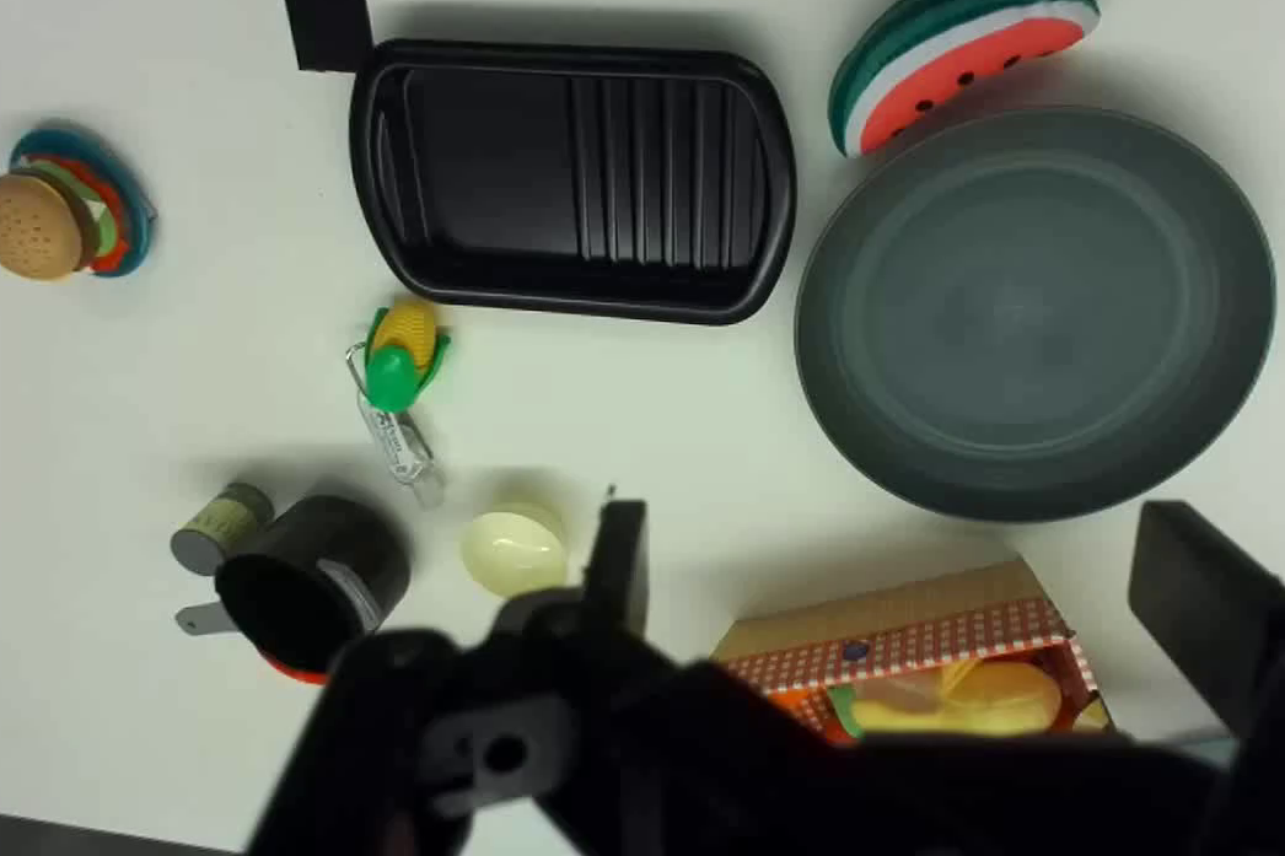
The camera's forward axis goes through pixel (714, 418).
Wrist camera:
Identify the plush watermelon wedge and give its position relative to the camera as x, y, z in cm, using the axes x right, y down, z forward.
=> (12.1, -18.0, 41.0)
